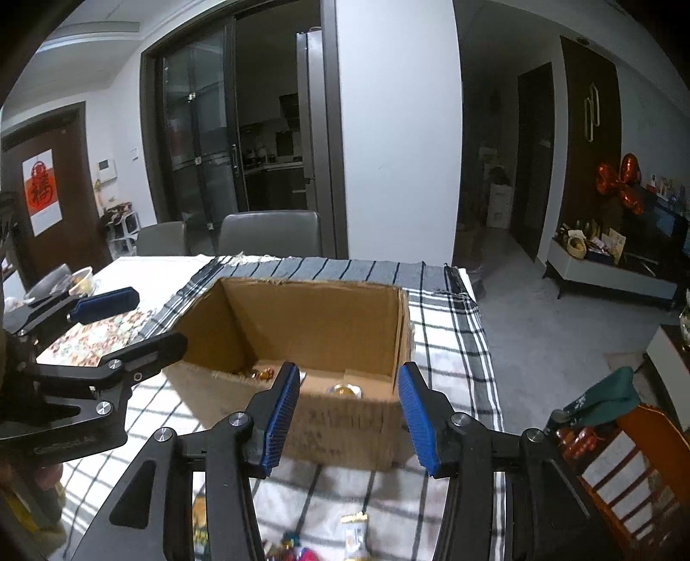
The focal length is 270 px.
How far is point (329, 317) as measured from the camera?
1.027 ft

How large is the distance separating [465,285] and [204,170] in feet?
5.91

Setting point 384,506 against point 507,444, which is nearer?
point 507,444

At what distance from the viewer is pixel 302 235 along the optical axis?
73.7 cm

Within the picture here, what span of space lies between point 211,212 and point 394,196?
130.0 cm

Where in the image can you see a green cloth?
(604, 397)

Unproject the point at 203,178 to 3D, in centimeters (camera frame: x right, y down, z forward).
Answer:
(-101.8, -83.0, 152.3)

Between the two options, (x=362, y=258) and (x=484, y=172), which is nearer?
(x=362, y=258)

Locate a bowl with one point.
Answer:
(82, 278)

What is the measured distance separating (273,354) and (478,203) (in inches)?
135.75

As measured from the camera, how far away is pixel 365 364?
1.135 ft

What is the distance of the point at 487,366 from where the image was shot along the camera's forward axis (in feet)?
1.16

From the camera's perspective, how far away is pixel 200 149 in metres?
1.42

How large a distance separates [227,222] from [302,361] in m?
0.63

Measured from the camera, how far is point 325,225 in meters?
1.58

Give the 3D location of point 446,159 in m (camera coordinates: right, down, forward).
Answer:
(0.474, -0.671, 1.114)

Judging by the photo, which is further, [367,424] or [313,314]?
[313,314]

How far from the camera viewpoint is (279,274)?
0.64m

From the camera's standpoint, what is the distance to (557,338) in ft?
4.41
